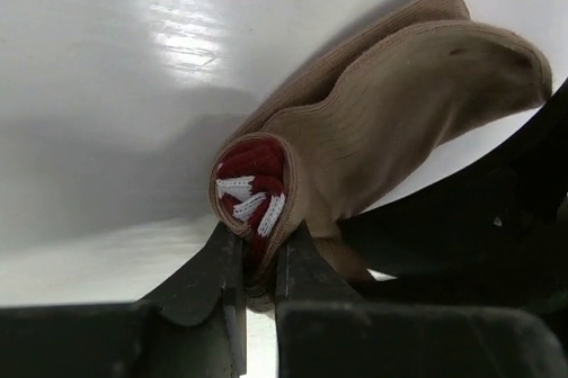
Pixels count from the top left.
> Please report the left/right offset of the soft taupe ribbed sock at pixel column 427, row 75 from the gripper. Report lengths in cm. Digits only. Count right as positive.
5.7
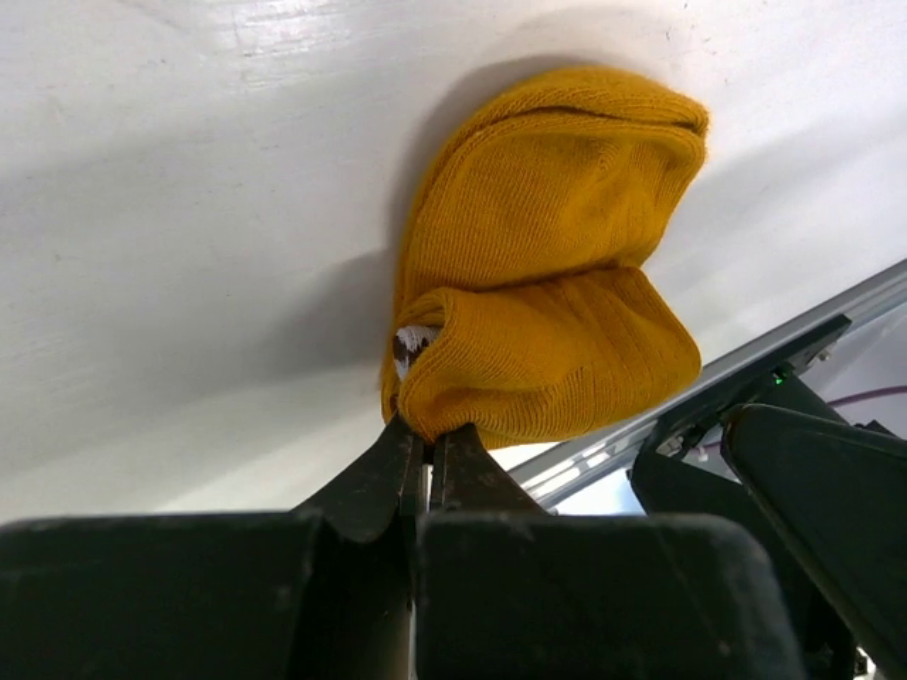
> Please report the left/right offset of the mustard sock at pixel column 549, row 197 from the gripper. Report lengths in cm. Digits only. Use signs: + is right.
2.4
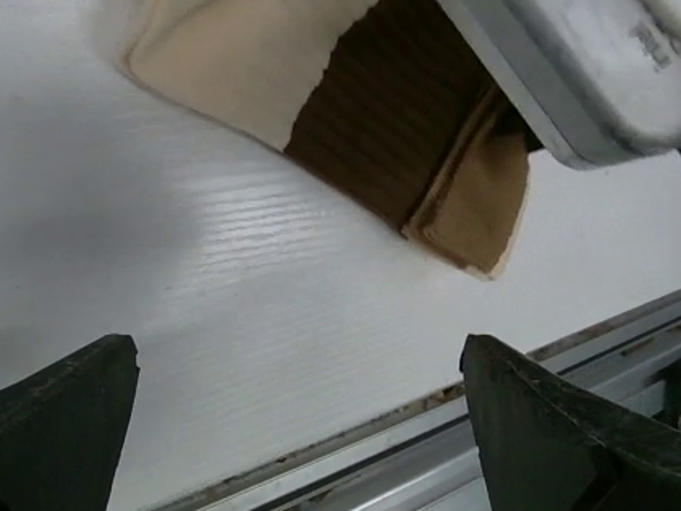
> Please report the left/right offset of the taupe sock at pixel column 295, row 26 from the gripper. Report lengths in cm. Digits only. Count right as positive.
-0.3
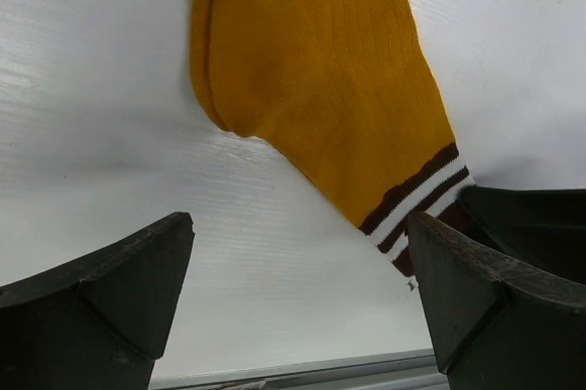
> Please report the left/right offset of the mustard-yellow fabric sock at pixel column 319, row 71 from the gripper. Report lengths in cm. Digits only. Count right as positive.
0.8
